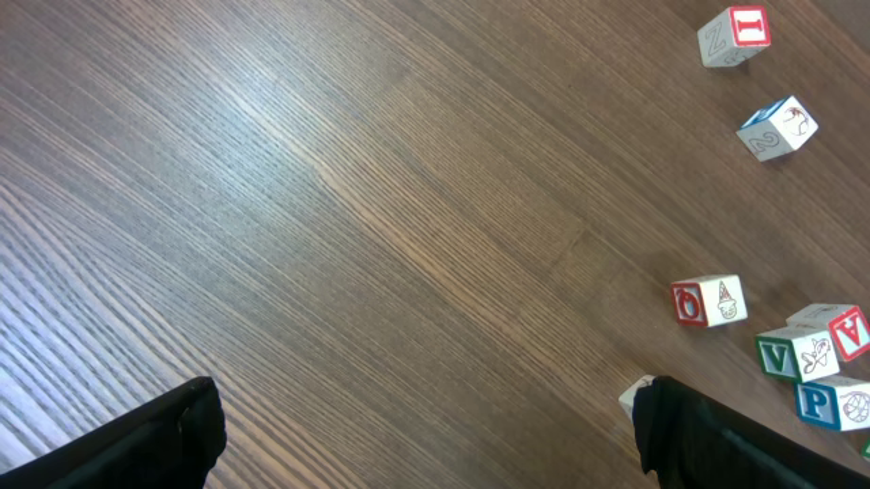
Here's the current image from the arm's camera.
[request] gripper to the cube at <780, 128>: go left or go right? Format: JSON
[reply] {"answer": "right"}
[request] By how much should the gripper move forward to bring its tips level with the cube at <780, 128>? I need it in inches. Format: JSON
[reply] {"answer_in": 9.6}
